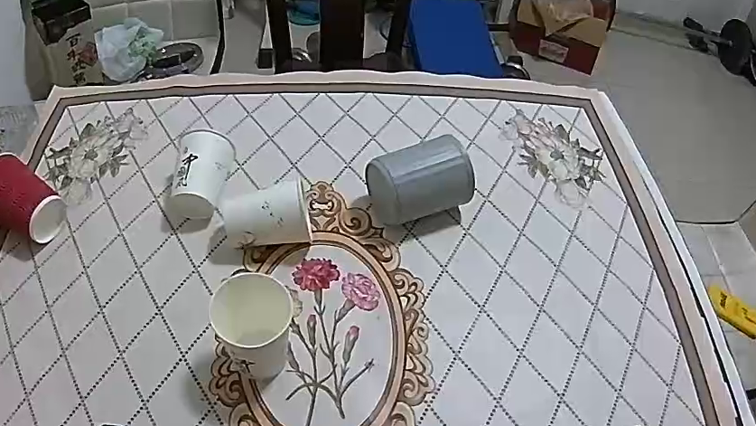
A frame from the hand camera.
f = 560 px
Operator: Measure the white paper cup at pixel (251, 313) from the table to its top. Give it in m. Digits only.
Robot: 0.087
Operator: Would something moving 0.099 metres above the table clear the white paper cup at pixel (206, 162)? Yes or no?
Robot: yes
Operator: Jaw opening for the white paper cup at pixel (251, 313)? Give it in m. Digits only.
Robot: 0.070
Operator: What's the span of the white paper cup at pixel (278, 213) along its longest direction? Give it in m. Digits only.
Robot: 0.094
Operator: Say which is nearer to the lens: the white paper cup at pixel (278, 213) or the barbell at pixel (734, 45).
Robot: white paper cup
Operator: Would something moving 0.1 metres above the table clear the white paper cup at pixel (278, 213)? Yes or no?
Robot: yes
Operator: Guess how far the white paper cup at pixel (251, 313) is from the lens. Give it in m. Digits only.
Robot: 0.479
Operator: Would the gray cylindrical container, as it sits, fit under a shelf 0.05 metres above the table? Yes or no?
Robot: no
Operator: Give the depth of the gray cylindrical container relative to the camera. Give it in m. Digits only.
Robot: 0.598
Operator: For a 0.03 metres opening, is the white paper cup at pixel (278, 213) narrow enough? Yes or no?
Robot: no
